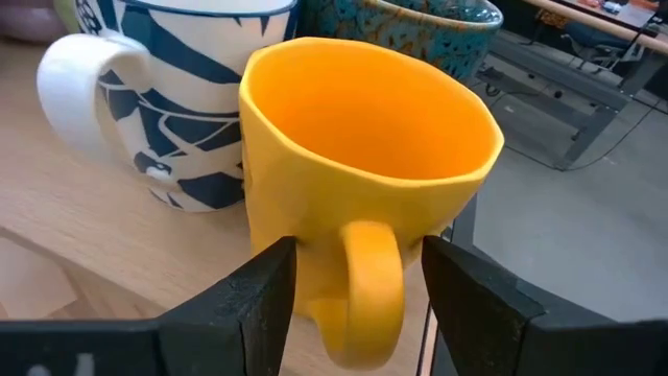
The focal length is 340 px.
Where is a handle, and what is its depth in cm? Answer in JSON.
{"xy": [81, 55], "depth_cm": 9.7}
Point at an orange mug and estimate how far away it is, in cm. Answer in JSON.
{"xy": [372, 141], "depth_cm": 14.9}
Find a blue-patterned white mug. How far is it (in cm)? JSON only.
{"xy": [161, 52], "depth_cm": 11.0}
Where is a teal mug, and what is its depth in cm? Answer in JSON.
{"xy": [442, 30], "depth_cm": 13.2}
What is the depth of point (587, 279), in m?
1.599
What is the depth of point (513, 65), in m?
2.369
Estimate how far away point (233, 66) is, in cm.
12.1
